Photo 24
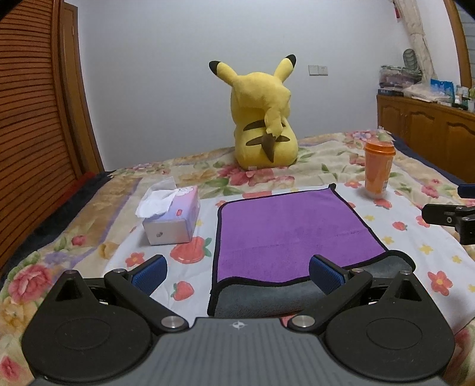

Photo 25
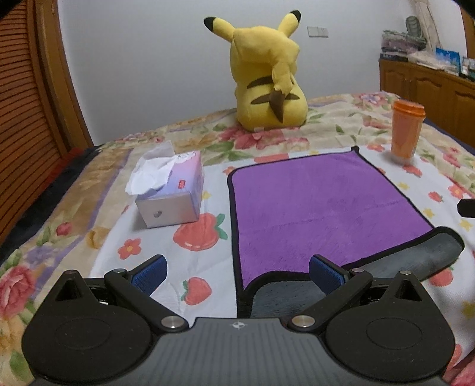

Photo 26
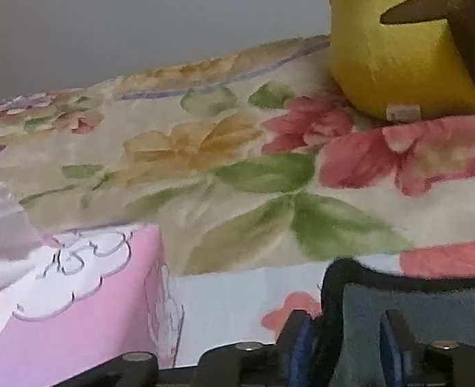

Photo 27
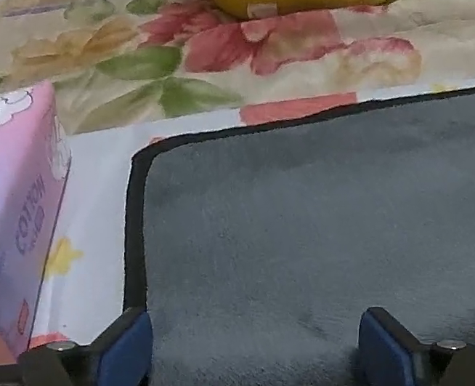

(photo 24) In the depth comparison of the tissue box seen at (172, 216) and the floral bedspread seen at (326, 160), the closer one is the tissue box.
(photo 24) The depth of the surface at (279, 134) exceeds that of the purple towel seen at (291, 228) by 11.3 inches.
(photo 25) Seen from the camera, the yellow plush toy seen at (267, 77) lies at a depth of 22.7 inches.
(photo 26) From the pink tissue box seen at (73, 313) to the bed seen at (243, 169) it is 10.4 inches.
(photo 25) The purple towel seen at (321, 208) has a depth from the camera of 12.2 inches.
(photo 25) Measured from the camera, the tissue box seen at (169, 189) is 12.2 inches away.
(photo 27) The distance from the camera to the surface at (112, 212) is 10.9 inches.
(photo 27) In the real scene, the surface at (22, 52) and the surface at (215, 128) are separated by 14.1 inches, point to point.
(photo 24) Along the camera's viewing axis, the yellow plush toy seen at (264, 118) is 27.7 inches out.
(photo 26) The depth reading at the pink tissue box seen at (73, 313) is 6.5 inches.
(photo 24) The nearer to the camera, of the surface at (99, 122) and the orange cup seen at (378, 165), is the orange cup seen at (378, 165).
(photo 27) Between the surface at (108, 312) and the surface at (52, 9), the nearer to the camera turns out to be the surface at (108, 312).
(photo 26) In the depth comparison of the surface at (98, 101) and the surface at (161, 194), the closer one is the surface at (161, 194).
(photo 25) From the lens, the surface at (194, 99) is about 58.3 inches away.
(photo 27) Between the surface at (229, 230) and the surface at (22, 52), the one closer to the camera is the surface at (229, 230).
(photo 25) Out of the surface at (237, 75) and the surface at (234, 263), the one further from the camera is the surface at (237, 75).
